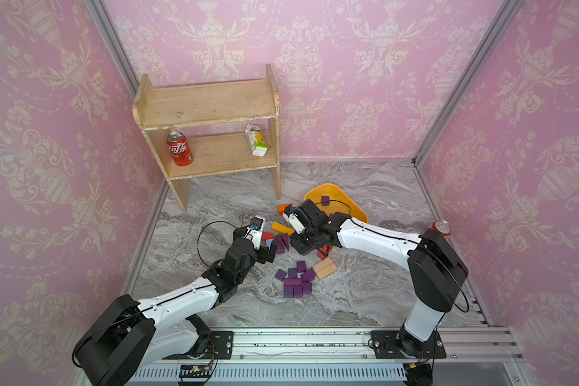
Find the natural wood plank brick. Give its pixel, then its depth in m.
(323, 269), 0.883 m
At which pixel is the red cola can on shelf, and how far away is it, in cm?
(177, 145), 84.0 cm
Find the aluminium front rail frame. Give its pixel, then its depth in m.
(261, 358), 0.741 m
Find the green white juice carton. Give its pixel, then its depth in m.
(256, 139), 0.924 m
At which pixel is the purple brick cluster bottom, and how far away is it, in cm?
(297, 284), 85.6 cm
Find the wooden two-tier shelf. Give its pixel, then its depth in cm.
(213, 154), 95.9 cm
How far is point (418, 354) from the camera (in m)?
0.67
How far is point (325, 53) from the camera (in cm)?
87.7
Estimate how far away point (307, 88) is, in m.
0.97
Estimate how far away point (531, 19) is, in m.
0.71
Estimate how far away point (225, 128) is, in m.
1.12
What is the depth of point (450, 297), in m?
0.47
